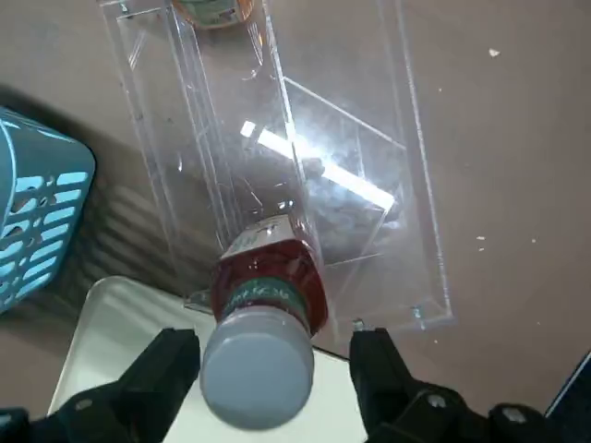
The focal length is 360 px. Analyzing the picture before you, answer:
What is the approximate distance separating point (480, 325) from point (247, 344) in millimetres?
382

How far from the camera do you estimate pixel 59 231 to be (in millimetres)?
356

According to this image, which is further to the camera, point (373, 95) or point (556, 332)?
point (556, 332)

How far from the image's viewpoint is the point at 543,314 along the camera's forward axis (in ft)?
1.359

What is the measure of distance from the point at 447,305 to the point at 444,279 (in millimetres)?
33

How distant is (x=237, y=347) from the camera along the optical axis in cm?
12.0

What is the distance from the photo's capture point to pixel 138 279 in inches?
15.79

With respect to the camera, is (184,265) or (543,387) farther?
(543,387)

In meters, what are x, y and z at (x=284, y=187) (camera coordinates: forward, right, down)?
(0.386, -0.015, -0.040)

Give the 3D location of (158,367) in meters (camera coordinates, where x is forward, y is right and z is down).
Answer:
(0.113, -0.044, 0.045)

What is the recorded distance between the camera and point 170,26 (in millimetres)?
360

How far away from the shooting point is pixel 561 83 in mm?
375

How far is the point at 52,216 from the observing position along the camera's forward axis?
0.327m

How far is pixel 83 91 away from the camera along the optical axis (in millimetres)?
369

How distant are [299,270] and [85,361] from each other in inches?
14.28

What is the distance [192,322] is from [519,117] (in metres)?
0.425

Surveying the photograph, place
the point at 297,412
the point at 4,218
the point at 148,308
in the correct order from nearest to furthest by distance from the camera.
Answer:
1. the point at 297,412
2. the point at 4,218
3. the point at 148,308

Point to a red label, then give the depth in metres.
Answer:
(272,266), 0.183 metres
